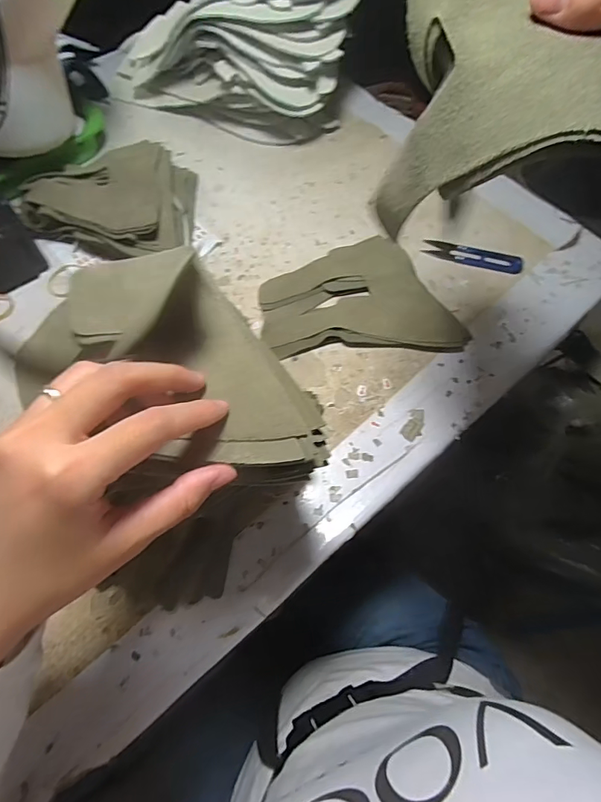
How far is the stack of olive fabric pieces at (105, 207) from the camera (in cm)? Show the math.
Edge pixels: (21, 220), (197, 176)
Actual span ≈ 20.1 cm
Span in pixels = √((197 − 21)² + (220 − 176)²) = 181 px
Focal length ≈ 450 px
Depth = focal length × actual span / span in pixels = 450 × 20.1 / 181 = 50.0 cm
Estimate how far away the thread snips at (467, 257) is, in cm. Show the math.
Edge pixels: (423, 249), (522, 269)
Actual span ≈ 10.9 cm
Span in pixels = √((522 − 423)² + (269 − 249)²) = 101 px
Depth = focal length × actual span / span in pixels = 450 × 10.9 / 101 = 48.6 cm
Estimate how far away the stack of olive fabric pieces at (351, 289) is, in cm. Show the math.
Edge pixels: (262, 339), (467, 331)
Actual span ≈ 20.7 cm
Span in pixels = √((467 − 262)² + (339 − 331)²) = 205 px
Depth = focal length × actual span / span in pixels = 450 × 20.7 / 205 = 45.4 cm
